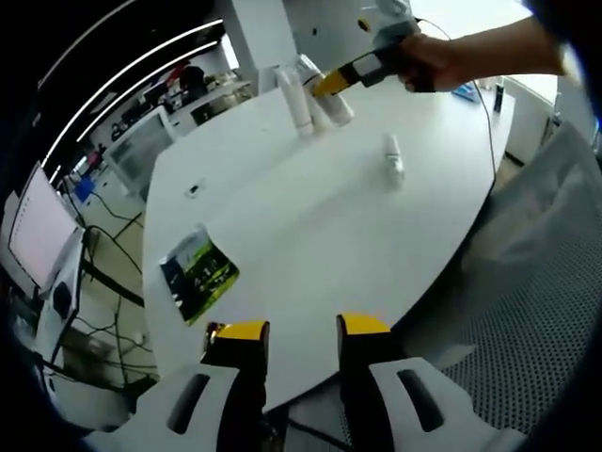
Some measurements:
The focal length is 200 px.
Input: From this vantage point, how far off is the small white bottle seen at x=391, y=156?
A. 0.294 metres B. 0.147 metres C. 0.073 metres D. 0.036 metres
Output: A
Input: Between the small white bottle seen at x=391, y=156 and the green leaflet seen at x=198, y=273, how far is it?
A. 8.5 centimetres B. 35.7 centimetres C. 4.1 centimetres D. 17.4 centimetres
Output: B
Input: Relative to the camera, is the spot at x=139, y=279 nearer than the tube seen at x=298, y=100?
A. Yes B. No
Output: B
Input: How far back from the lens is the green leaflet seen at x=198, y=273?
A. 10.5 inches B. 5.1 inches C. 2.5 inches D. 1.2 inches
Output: A
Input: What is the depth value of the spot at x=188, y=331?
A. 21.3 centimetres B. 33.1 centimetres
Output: A
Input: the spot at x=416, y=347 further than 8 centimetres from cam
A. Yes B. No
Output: A
